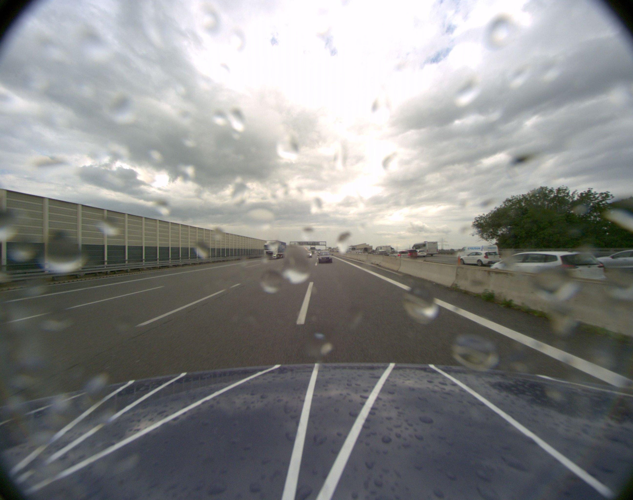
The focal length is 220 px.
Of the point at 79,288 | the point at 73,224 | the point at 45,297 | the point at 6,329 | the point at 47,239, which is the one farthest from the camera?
the point at 73,224

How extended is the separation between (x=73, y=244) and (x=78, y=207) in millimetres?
2782

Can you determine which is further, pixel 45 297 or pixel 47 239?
pixel 47 239

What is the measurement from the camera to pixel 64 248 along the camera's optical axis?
51.9 feet

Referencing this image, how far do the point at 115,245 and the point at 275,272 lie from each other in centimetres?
1489

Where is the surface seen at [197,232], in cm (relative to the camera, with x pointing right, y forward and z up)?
(-1764, 3275, 288)

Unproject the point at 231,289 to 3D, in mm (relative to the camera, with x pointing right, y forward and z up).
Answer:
(-3865, 9980, -1669)

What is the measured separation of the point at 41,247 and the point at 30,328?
565 inches

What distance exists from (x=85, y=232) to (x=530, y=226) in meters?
79.6

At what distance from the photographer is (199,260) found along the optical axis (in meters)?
33.3

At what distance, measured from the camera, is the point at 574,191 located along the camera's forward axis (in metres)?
57.8

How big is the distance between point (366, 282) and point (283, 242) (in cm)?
4698

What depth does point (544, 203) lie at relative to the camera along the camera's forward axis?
56.6m

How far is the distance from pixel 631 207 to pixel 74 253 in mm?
98647

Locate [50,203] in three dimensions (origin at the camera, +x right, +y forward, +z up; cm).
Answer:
(-1798, 1494, 333)

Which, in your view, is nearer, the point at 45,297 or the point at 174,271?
the point at 45,297

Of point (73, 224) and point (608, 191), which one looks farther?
point (608, 191)

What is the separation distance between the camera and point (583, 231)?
50175 millimetres

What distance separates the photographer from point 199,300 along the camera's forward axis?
7.95 meters

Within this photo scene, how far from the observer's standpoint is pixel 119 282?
46.3ft

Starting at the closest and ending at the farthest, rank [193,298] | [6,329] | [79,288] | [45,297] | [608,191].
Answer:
[6,329] → [193,298] → [45,297] → [79,288] → [608,191]

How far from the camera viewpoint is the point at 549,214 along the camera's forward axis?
5157 centimetres

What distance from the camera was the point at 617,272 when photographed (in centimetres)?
875
